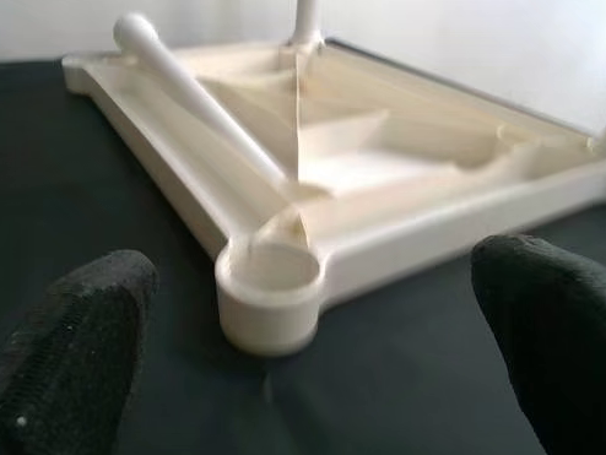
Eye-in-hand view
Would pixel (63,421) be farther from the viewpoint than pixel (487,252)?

No.

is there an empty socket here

Yes.

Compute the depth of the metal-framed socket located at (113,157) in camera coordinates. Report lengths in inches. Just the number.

Not in view.

